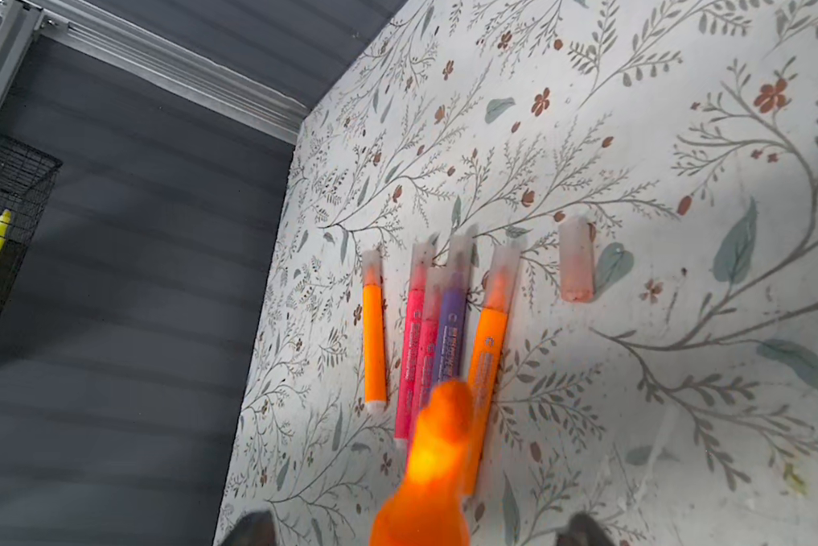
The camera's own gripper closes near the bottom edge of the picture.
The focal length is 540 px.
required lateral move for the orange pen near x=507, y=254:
right
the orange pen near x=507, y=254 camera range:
12.4 in
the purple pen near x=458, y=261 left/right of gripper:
right
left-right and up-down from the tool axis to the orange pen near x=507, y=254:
right by 2.2 in and down by 2.5 in
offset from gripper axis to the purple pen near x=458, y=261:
right by 1.2 in and down by 3.4 in
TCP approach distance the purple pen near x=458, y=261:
9.7 in
